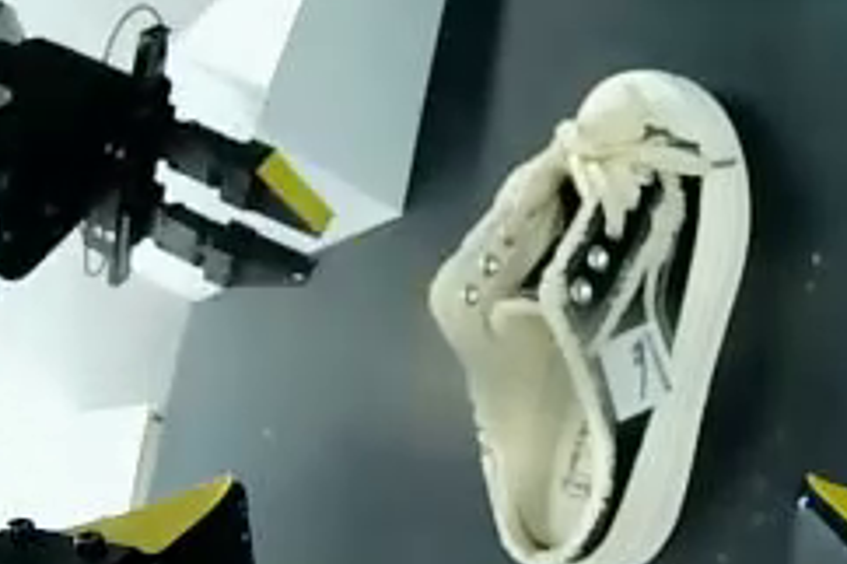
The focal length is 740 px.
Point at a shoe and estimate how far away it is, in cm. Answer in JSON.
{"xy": [603, 320], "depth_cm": 32.4}
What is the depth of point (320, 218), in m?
0.316
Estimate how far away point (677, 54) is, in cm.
44.7
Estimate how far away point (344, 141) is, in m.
0.546
